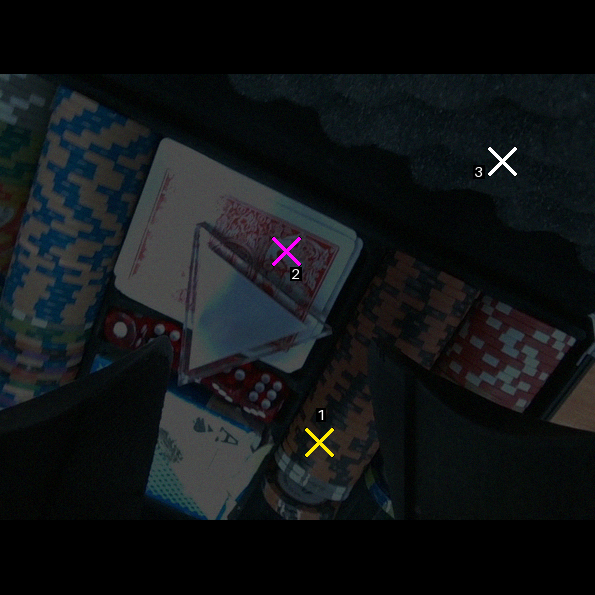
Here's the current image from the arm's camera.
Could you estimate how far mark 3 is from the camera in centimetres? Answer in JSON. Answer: {"result_cm": 11.8}
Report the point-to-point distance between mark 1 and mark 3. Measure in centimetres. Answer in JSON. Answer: {"result_cm": 12.7}
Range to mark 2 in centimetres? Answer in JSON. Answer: {"result_cm": 16.6}
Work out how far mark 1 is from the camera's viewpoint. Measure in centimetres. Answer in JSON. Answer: {"result_cm": 17.3}
